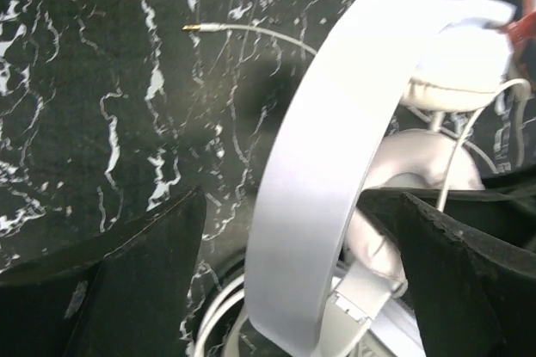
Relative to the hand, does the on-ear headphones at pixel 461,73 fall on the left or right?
right
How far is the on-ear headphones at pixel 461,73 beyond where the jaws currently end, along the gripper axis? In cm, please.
3.3
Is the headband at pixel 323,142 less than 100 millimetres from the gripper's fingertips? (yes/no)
Yes
